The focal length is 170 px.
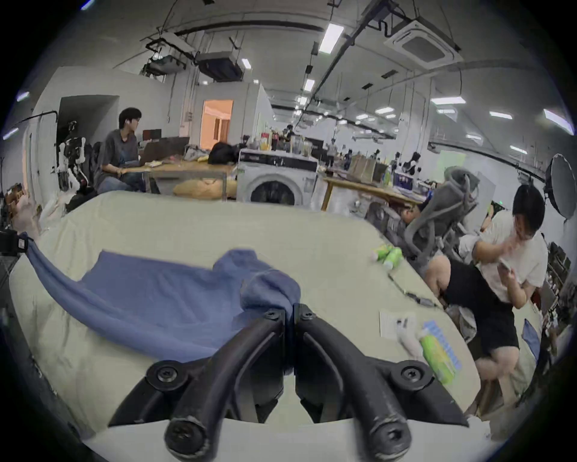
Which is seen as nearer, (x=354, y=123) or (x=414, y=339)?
(x=414, y=339)

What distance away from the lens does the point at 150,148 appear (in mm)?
874

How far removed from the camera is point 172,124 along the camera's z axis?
4.065m

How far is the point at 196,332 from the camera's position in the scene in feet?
0.915

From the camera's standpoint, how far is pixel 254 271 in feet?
1.463

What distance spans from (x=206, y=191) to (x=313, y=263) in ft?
4.134

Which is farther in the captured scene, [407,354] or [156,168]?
[156,168]

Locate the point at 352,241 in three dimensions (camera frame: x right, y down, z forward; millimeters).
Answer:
(292, 47, 737)

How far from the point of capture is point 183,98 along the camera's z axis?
3.732 m

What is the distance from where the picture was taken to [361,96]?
5934 millimetres

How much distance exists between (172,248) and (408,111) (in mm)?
7288

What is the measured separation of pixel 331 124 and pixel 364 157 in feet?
23.381

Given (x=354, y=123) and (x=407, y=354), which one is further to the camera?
(x=354, y=123)

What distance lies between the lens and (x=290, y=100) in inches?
240.28

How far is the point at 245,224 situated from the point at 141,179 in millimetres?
1305

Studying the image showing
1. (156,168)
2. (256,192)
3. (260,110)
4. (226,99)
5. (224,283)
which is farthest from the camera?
(260,110)

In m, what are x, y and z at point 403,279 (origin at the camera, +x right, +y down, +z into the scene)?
(0.439, 0.183, 0.539)

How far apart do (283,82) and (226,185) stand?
723.8 cm

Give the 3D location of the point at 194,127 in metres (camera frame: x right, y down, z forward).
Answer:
(-3.330, -3.693, 4.744)

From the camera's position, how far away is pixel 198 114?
455.7cm

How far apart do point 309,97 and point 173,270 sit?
8.371 meters

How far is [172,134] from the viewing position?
420.9 cm

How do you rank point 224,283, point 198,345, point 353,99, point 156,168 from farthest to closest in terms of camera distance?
point 353,99
point 156,168
point 224,283
point 198,345
